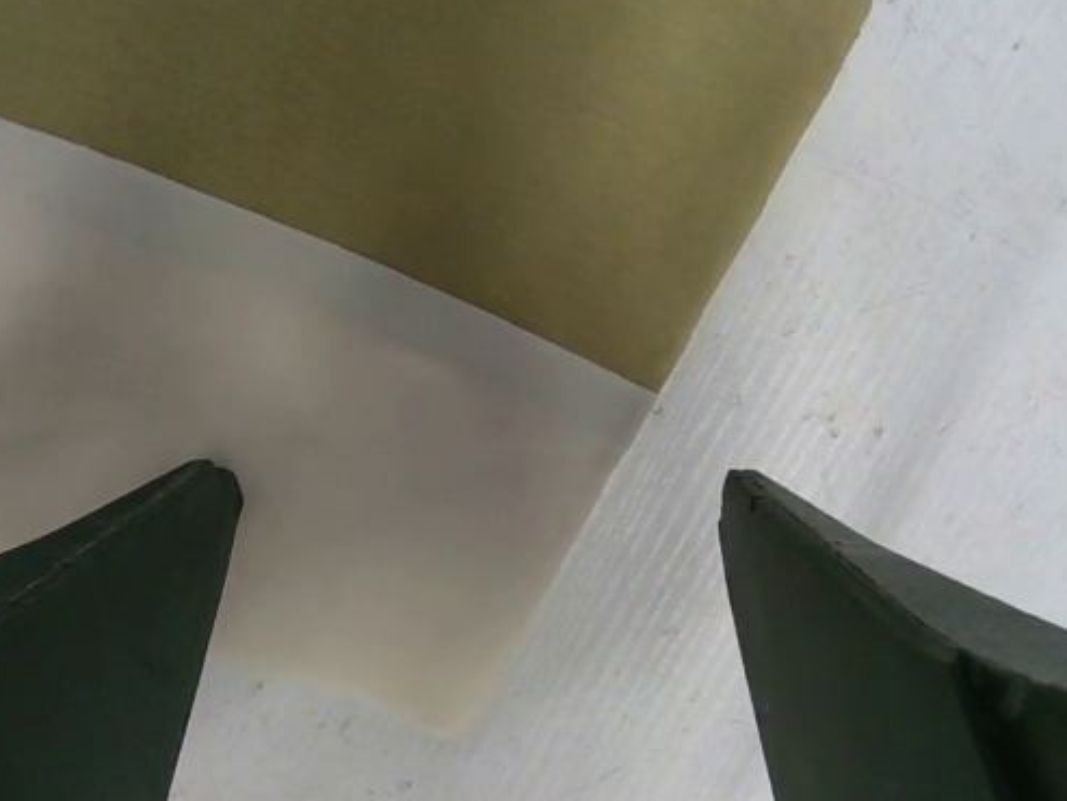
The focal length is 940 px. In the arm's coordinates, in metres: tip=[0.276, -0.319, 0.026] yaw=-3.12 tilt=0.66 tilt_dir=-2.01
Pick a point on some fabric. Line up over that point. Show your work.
Fabric: at (472, 55)
Going straight down, the gripper lands at: (446, 452)
Offset right in the image: about 0.003 m
Offset up in the image: about 0.065 m
Image right, in the arm's axes = (cos(yaw), sin(yaw)) = (cos(-3.12), sin(-3.12)) = (-1.000, -0.022)
Image up, in the arm's axes = (-sin(yaw), cos(yaw)) = (0.022, -1.000)
Move = offset right * image right + offset up * image up = 0.003 * (-1.000, -0.022) + 0.065 * (0.022, -1.000) = (-0.002, -0.065) m
New position = tip + move = (0.276, -0.319) + (-0.002, -0.065) = (0.274, -0.384) m
Length of the move = sqrt((-0.002)^2 + (-0.065)^2) = 0.065 m
Lined up already (within 0.02 m)? 0.065 >= 0.02, so no
